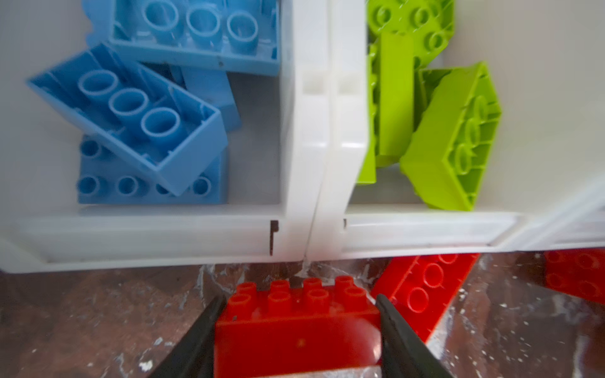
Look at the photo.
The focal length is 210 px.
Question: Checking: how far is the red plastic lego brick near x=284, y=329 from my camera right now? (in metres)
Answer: 0.076m.

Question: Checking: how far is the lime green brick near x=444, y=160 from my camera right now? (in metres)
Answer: 0.083m.

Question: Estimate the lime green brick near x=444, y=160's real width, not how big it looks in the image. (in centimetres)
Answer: 3.9cm.

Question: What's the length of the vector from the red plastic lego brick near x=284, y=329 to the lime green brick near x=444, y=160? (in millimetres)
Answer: 85mm.

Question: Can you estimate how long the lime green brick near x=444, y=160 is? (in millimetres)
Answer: 68mm.

